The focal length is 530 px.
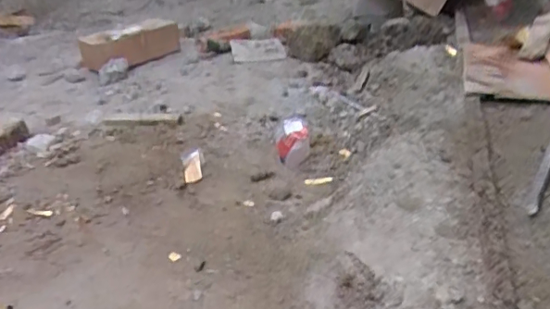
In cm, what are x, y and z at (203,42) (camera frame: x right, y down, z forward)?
(-26.9, -42.2, 199.0)

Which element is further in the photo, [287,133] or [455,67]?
[455,67]

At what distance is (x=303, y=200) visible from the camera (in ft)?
3.567

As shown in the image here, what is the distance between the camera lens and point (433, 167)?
99.4 centimetres

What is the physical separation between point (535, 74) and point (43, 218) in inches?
45.05

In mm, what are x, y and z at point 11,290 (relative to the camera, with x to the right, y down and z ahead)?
(-444, 230, 894)

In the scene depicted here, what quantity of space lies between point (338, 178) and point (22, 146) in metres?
0.783

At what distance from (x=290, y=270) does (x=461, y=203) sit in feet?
1.000

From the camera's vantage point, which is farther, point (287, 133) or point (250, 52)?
point (250, 52)

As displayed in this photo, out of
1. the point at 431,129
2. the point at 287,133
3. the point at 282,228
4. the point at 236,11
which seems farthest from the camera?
the point at 236,11

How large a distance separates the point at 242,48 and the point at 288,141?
35.85 inches

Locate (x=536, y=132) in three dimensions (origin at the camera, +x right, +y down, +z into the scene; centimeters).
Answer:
(51.6, -4.3, 104.7)

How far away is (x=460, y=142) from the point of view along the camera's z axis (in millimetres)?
1070

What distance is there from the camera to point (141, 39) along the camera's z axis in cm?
205.9

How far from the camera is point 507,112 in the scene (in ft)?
3.695

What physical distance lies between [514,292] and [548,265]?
0.089 meters

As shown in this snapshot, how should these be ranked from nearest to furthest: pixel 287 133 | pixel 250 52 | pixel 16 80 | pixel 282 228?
pixel 282 228 < pixel 287 133 < pixel 16 80 < pixel 250 52

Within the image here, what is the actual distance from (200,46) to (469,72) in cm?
104.6

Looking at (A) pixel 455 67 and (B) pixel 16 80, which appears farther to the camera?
(B) pixel 16 80

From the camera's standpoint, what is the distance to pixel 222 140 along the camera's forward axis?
1.356 m

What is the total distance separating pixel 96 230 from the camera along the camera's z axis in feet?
3.381

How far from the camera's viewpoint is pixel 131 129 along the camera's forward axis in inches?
56.08

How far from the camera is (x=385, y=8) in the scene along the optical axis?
7.327 feet
